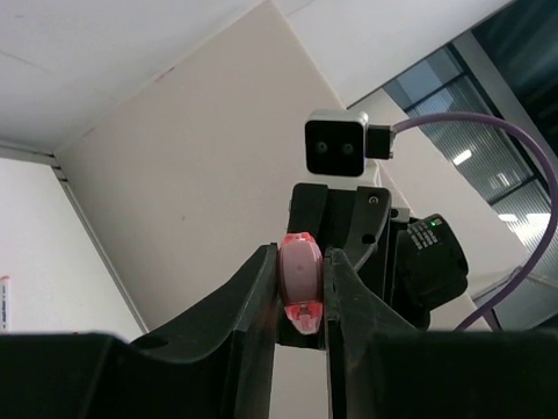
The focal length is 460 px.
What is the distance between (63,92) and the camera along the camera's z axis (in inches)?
33.39

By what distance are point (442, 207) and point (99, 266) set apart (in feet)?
5.216

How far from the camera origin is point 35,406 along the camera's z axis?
33mm

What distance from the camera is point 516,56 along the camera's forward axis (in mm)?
3732

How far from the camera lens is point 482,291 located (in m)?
1.957

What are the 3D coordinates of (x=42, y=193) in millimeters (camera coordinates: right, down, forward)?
(-423, -30, 851)

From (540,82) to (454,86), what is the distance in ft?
2.578

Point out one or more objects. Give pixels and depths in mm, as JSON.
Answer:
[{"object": "highlighter", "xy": [301, 291], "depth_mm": 137}]

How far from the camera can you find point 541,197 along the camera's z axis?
399.7cm

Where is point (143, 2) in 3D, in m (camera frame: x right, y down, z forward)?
(-0.220, -0.337, 0.752)

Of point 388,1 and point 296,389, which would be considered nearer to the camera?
point 296,389

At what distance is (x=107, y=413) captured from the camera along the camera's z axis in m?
0.038

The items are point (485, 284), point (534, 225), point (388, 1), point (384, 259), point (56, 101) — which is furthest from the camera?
point (534, 225)

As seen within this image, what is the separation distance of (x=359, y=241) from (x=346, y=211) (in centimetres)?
4.0

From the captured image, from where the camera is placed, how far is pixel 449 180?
2.048 metres

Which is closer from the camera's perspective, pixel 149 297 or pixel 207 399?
pixel 207 399

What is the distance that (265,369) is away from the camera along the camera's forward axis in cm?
10.6

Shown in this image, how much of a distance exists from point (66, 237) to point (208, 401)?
0.866m
